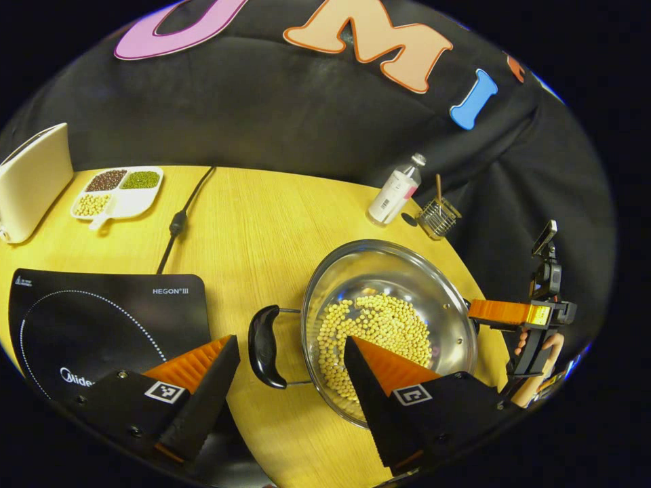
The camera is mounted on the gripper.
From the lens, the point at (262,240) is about 0.300 m away.
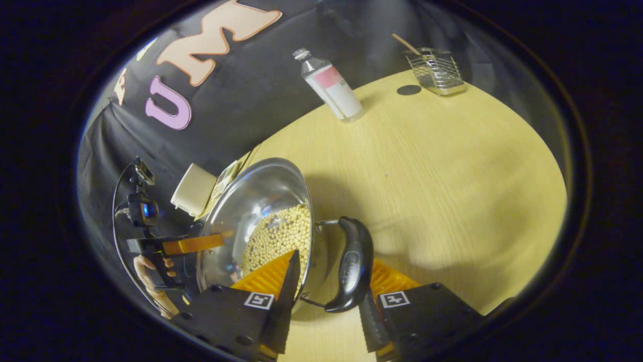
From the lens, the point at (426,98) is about 0.228 m away.
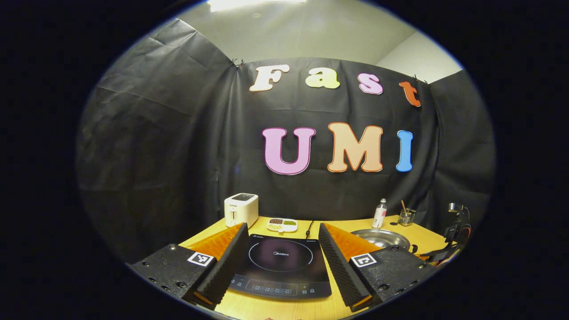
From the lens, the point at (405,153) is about 0.627 m away.
